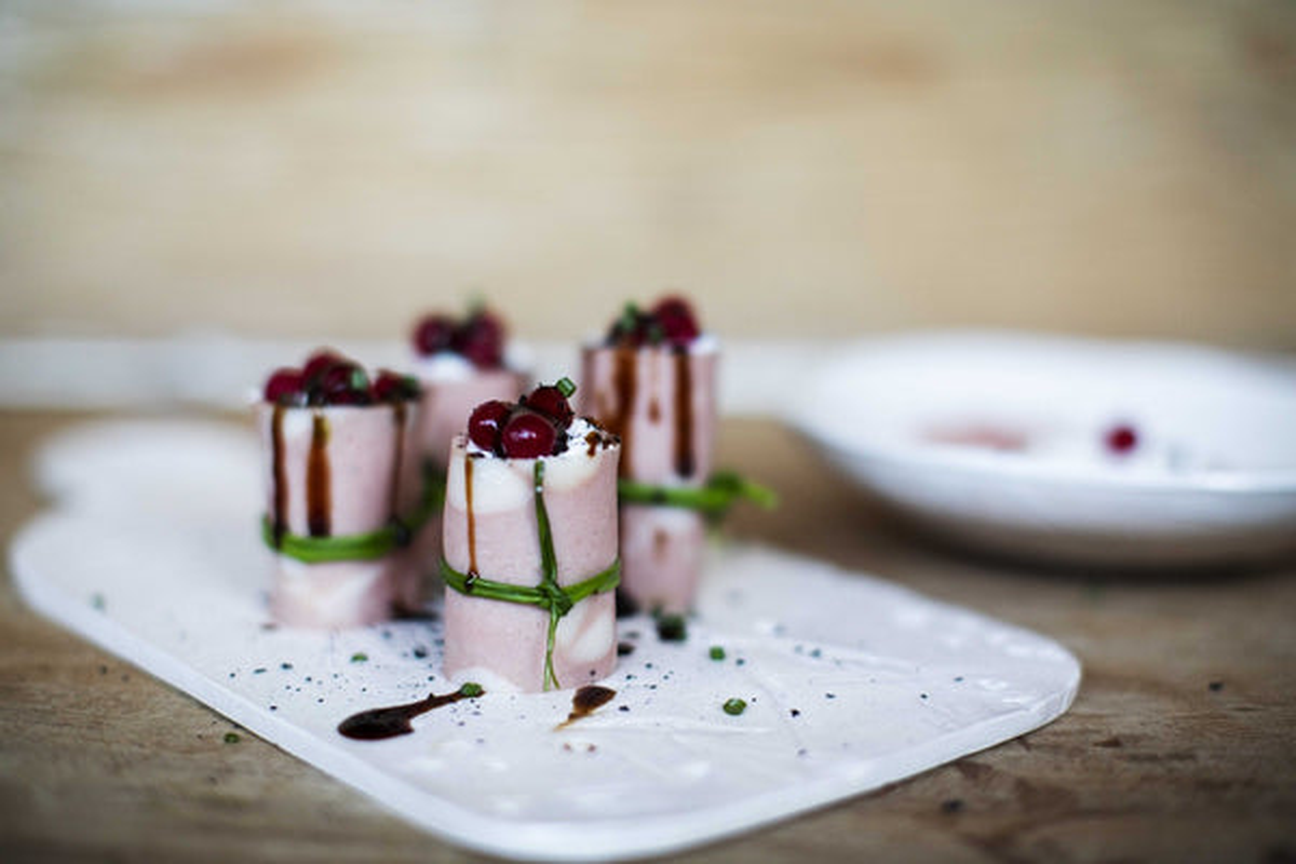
1. Depth of the pink ham roll at <519, 562> from the viewer, in centimetres? Reply in plain English.
Maybe 40.7 cm.
2. Give the depth of the appetizer roll at <657, 443> relative to the camera. Use centimetres. Reply in plain English.
Somewhere near 47.0 cm.
3. what is distance of the balsamic glaze drizzle at <394, 718> to the camera
Use centimetres. Reply in plain English.
Its depth is about 39.6 cm.
4. Tell me how far into the scene point <986, 467> sits, measured from the camera. Use centimetres. Reply in plain English.
Roughly 47.6 cm from the viewpoint.
5. What's the camera's distance to the cluster of red currants at <335, 383>, in centimetres? Reply in plain English.
44.1 cm.
6. What distance separates point <1081, 500> from the balsamic glaze drizzle at <394, 718>, in centimetres? Reply in plain English.
Just about 18.2 cm.
7. Tell me if point <387, 525> is nearer to the camera than 80 cm.
Yes.
8. camera to point <309, 478> distance pls
Use centimetres. Reply in plain English.
It's 44.2 cm away.
